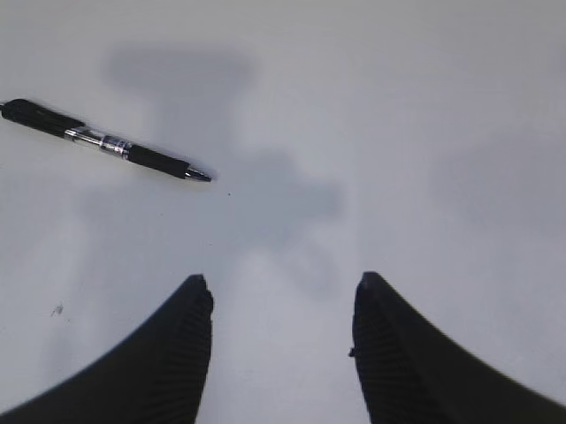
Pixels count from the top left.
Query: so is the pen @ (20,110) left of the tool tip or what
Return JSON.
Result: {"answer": true}
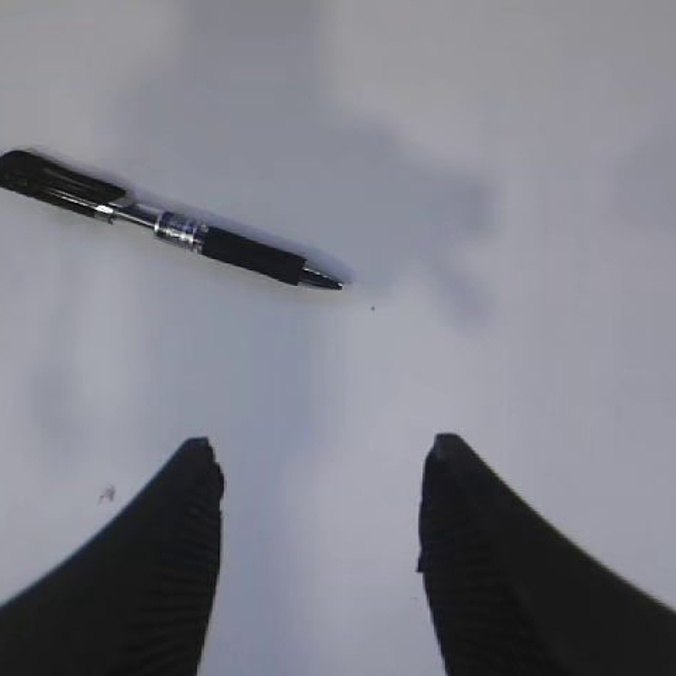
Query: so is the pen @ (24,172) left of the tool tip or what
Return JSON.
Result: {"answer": true}
